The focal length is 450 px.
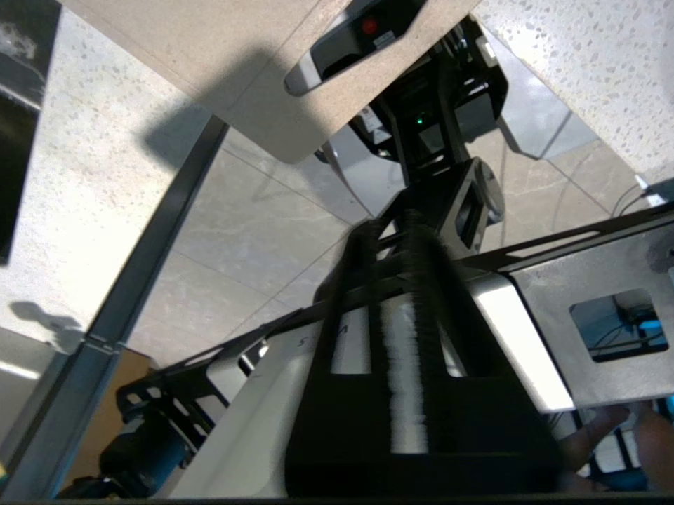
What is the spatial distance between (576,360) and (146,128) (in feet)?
1.242

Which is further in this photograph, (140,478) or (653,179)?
(140,478)

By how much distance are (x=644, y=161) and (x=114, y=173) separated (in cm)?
38.7

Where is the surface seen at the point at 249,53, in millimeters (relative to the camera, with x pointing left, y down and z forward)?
(53, -121, 275)

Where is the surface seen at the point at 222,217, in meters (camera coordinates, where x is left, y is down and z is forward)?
(0.428, -0.131, 1.699)

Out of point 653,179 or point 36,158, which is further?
point 36,158

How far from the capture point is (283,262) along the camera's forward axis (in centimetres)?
181.1

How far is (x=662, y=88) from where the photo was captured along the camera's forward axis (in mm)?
250

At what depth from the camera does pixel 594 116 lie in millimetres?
269

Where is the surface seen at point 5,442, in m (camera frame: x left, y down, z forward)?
(0.424, 0.244, 0.582)

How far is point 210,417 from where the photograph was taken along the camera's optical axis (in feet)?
1.952

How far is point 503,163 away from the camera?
131.4 cm

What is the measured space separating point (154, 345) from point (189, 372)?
2194mm

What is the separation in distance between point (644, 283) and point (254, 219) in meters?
1.465

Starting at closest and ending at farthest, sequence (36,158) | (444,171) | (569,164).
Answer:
(36,158) < (444,171) < (569,164)

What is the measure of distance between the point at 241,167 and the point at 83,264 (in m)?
1.085

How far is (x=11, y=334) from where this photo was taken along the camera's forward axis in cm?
62.3

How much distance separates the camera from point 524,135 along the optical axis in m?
0.990

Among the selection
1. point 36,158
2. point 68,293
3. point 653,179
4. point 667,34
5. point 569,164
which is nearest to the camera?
point 667,34

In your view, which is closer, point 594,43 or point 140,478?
point 594,43

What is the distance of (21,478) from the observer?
57.3 cm

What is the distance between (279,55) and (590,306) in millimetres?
280

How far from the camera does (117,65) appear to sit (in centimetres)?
29.9
